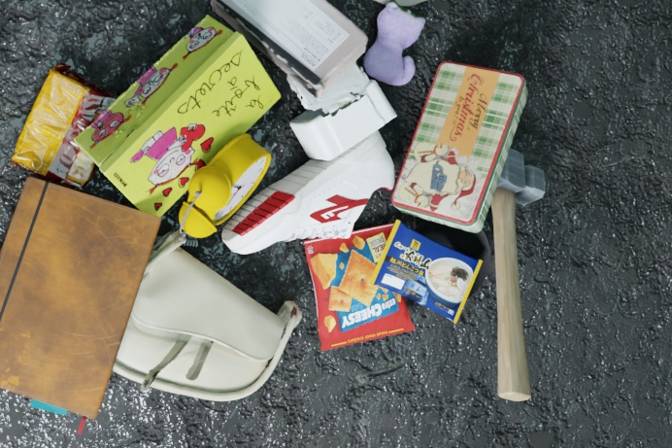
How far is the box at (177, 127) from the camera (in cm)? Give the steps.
Edge pixels: (111, 183), (253, 50)
Actual span ≈ 22.6 cm
Span in the image = √((253 - 111)² + (183 - 50)²) = 195 px
Focal length ≈ 890 px
Depth = focal length · actual span / span in the image = 890 · 22.6 / 195 = 103.1 cm
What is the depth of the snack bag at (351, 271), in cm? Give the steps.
Edge pixels: (353, 231), (376, 339)
Actual span ≈ 14.3 cm
Span in the image = √((376 - 353)² + (339 - 231)²) = 110 px
Depth = focal length · actual span / span in the image = 890 · 14.3 / 110 = 115.7 cm
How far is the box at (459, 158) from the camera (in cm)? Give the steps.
Edge pixels: (485, 67), (432, 221)
Actual span ≈ 20.4 cm
Span in the image = √((485 - 432)² + (221 - 67)²) = 163 px
Depth = focal length · actual span / span in the image = 890 · 20.4 / 163 = 111.4 cm
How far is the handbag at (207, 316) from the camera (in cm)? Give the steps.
Edge pixels: (136, 293), (277, 365)
Actual span ≈ 18.9 cm
Span in the image = √((277 - 136)² + (365 - 293)²) = 158 px
Depth = focal length · actual span / span in the image = 890 · 18.9 / 158 = 106.5 cm
